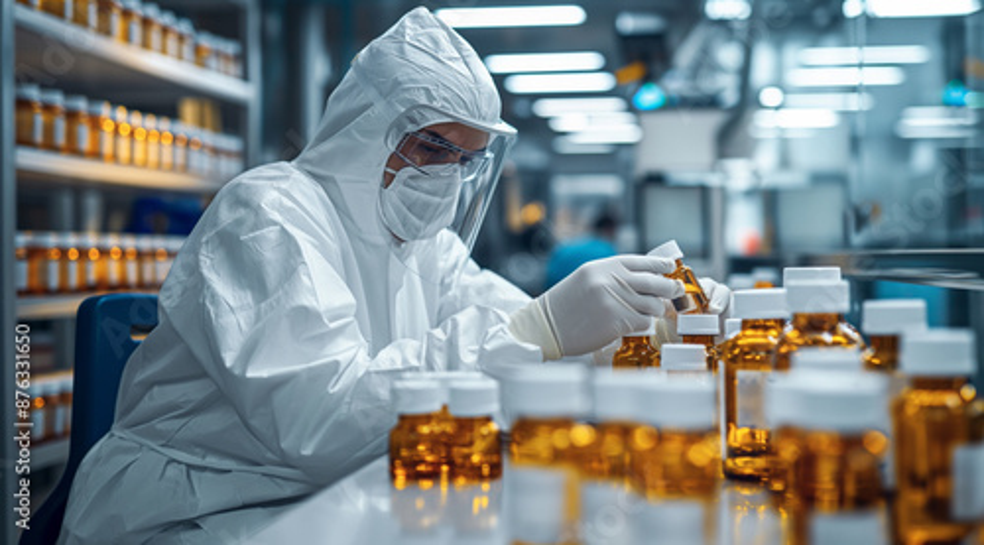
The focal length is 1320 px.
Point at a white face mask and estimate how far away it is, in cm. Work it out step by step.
Position in the image: (420, 201)
Edge pixels: (386, 227), (459, 172)
Span in pixels = sqrt((459 - 386)**2 + (227 - 172)**2) = 91 px
Actual span ~ 9.4 cm
Distance = focal length * actual span / span in pixels = 1320 * 9.4 / 91 = 136.4 cm
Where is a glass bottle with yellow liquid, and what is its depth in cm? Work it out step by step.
Position in the image: (748, 382)
Edge pixels: (740, 479), (758, 290)
Span in pixels = sqrt((758 - 740)**2 + (479 - 290)**2) = 190 px
Actual span ~ 14.0 cm
Distance = focal length * actual span / span in pixels = 1320 * 14.0 / 190 = 97.3 cm
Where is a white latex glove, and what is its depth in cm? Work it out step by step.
Position in the image: (597, 305)
Edge pixels: (516, 337), (674, 268)
Span in pixels = sqrt((674 - 516)**2 + (337 - 268)**2) = 172 px
Actual span ~ 15.6 cm
Distance = focal length * actual span / span in pixels = 1320 * 15.6 / 172 = 119.7 cm
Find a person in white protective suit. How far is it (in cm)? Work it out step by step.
Position in the image: (337, 303)
Edge pixels: (60, 540), (514, 132)
Span in pixels = sqrt((514 - 60)**2 + (540 - 132)**2) = 610 px
Actual span ~ 57.0 cm
Distance = focal length * actual span / span in pixels = 1320 * 57.0 / 610 = 123.3 cm
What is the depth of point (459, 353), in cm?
119.8
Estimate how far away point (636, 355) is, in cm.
113.2
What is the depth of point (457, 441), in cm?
96.1
